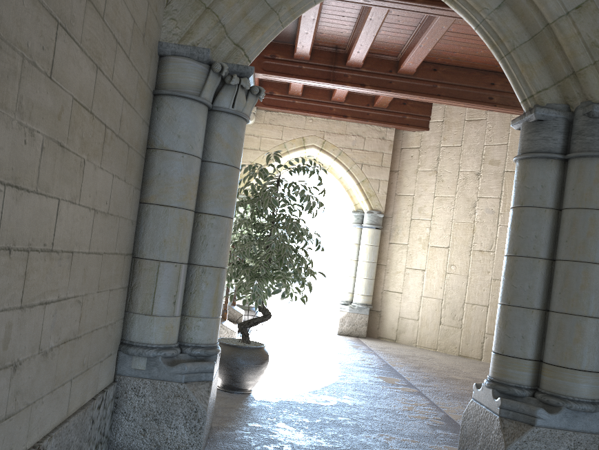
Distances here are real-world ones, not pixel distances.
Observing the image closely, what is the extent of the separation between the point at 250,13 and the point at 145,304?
1382 millimetres

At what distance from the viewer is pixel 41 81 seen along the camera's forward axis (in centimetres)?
140

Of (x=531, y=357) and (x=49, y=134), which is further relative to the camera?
(x=531, y=357)

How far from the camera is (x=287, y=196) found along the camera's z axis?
14.1 feet

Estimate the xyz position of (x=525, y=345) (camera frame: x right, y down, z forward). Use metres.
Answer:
(1.03, 0.55, 2.78)

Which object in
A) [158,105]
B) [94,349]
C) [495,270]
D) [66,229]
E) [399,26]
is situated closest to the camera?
[66,229]

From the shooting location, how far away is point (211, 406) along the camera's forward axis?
111 inches

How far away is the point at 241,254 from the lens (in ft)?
12.9

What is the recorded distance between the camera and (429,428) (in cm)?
368

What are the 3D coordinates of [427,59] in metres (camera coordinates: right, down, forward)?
(1.42, -1.83, 6.94)

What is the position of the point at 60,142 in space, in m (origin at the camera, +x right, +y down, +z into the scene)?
(-0.61, -0.21, 1.57)

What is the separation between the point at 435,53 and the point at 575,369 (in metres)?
4.78

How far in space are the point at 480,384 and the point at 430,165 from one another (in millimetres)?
5639

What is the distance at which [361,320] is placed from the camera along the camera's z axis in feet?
27.5

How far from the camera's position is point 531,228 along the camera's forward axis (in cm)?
283

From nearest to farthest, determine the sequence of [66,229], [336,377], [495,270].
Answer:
1. [66,229]
2. [336,377]
3. [495,270]

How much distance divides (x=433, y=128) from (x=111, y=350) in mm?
6812

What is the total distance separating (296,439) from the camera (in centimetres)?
306

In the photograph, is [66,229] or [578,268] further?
[578,268]

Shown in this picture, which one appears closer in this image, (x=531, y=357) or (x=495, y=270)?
(x=531, y=357)

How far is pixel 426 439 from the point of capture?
341 cm

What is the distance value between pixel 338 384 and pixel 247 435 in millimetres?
1812

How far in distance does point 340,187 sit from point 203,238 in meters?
6.09
